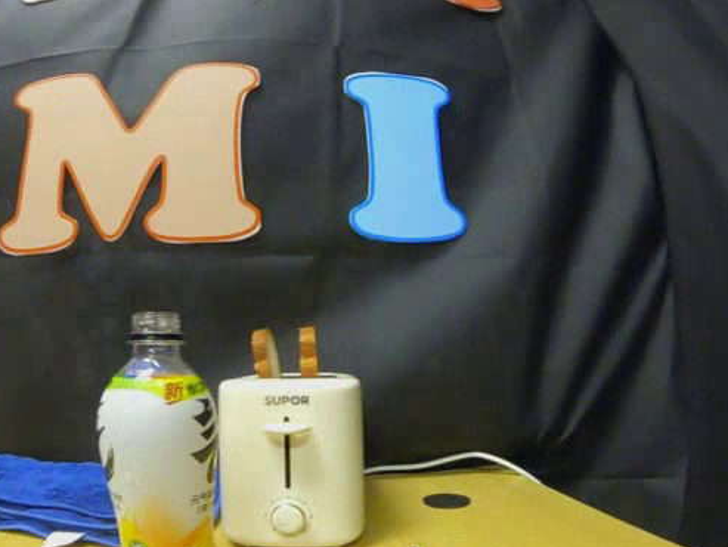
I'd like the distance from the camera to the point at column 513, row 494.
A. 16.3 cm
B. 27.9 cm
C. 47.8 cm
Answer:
C
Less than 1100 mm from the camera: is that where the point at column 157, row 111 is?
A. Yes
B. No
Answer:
A
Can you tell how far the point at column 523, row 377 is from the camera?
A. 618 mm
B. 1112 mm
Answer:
A
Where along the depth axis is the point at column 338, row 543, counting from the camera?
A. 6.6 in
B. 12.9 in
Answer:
B
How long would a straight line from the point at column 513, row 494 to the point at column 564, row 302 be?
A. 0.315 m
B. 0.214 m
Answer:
A
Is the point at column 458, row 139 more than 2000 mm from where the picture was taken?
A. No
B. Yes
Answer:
A
